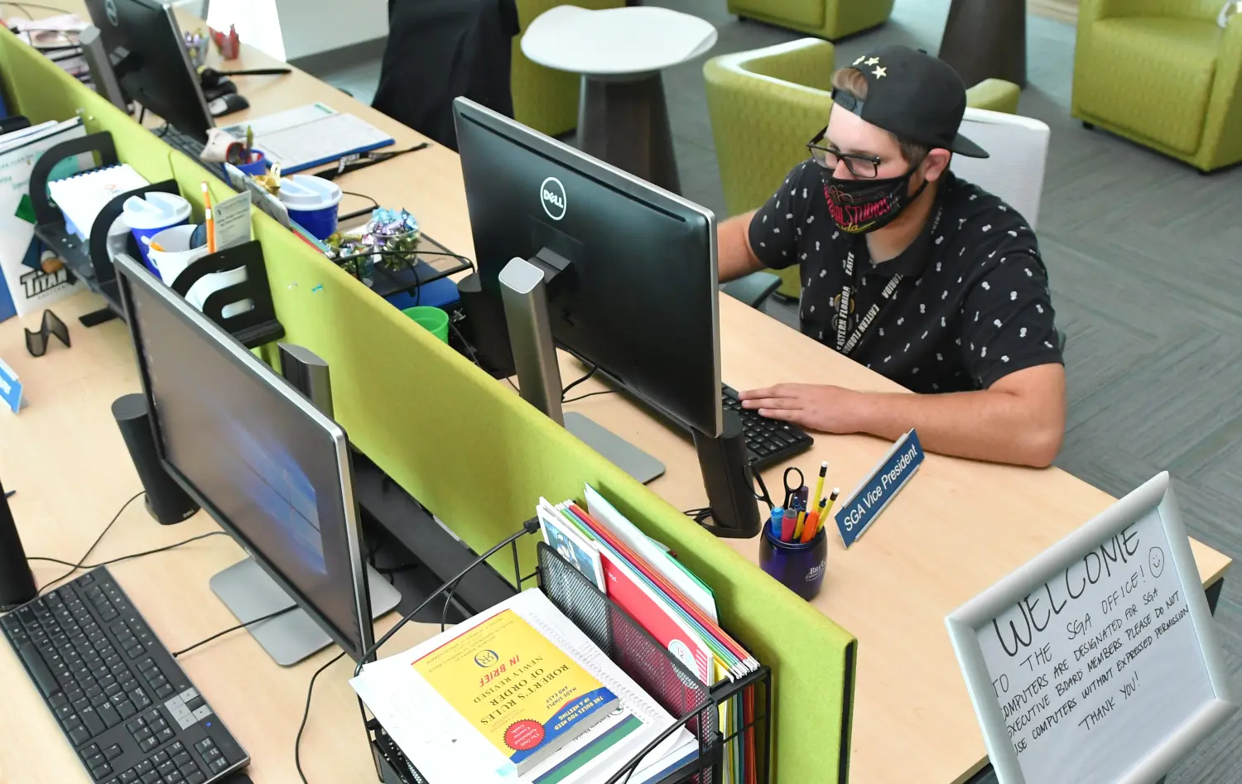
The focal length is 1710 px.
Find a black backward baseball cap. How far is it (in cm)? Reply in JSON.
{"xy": [912, 98], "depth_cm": 223.8}
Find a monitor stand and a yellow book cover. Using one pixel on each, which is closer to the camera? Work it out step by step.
Monitor stand: pixel (546, 365), depth ≈ 194.3 cm
Yellow book cover: pixel (517, 687), depth ≈ 162.8 cm
Compare the depths: 162.8 < 194.3
Closer to the camera: yellow book cover
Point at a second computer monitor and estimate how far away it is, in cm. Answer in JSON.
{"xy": [251, 460], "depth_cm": 183.8}
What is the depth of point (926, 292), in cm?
235.2
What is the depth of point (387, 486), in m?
2.136
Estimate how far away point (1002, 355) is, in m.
2.203
